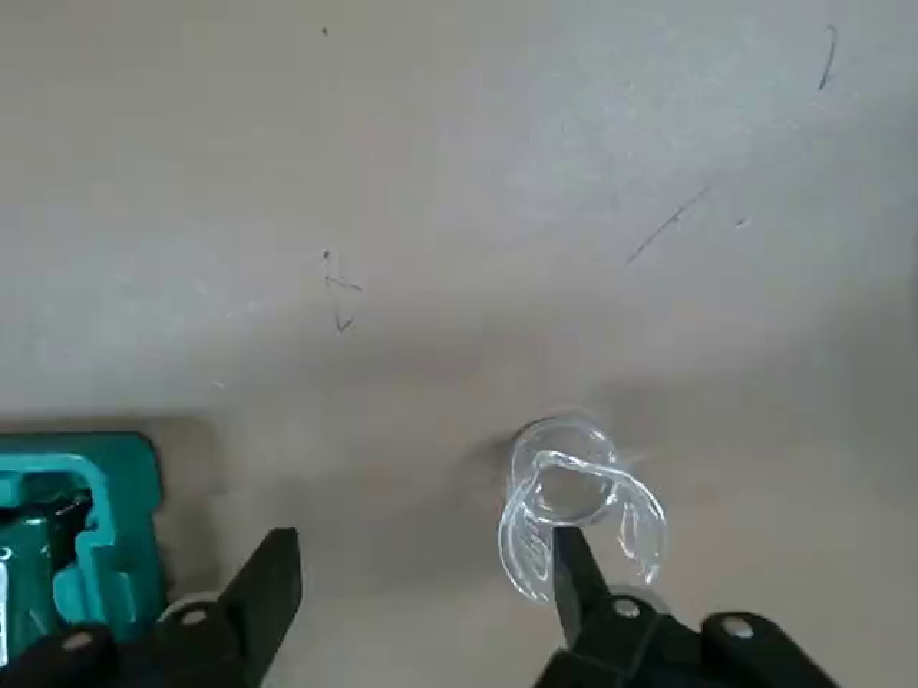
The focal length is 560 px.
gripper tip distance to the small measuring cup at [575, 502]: 0.091m
